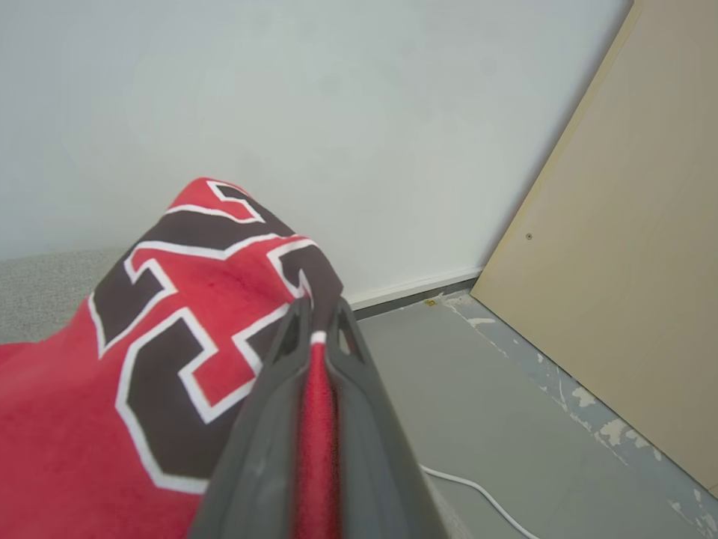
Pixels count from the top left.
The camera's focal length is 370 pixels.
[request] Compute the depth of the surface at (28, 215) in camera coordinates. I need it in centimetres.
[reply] 32.7 cm
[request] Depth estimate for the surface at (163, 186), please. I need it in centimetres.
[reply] 39.3 cm
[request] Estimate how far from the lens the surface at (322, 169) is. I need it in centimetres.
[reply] 50.4 cm
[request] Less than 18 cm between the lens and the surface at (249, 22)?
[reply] no
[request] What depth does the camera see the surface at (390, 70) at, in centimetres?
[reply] 47.2 cm
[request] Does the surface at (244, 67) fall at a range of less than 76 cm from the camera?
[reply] yes
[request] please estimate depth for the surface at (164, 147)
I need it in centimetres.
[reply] 36.8 cm
